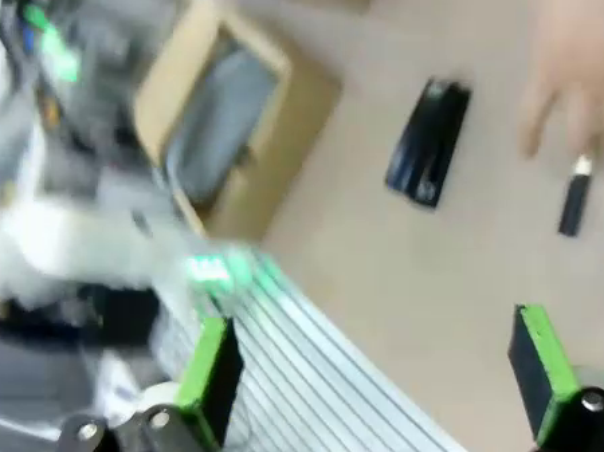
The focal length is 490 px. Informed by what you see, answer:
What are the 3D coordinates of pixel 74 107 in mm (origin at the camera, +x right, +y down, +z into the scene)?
(-1066, -531, 2062)

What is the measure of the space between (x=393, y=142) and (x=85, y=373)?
4.359m

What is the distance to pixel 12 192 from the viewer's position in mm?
2508

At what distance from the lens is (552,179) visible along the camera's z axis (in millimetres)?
372

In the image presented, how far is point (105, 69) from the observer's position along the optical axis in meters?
2.151

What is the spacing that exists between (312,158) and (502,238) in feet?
0.874

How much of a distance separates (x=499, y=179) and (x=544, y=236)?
6.7cm

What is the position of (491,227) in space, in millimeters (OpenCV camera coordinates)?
(168, 2, 413)

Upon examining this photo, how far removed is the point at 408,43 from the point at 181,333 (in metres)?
0.814

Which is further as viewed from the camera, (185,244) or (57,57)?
(57,57)

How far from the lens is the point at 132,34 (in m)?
2.269

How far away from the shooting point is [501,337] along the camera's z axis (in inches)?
15.51

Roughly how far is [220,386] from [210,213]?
0.532 meters

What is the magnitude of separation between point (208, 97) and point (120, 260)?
362 mm

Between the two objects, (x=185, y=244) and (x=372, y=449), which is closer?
(x=372, y=449)

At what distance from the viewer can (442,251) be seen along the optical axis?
1.472ft

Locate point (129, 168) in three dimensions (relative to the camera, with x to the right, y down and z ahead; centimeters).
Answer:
(-92.6, -29.8, 249.8)

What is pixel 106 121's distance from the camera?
2413 millimetres

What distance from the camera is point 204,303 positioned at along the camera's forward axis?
916 mm

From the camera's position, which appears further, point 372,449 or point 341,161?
point 372,449

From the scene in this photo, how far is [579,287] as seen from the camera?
34.7 cm

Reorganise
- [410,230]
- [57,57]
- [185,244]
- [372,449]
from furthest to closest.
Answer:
[57,57], [185,244], [372,449], [410,230]

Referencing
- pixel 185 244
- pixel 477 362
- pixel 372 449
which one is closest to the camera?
pixel 477 362
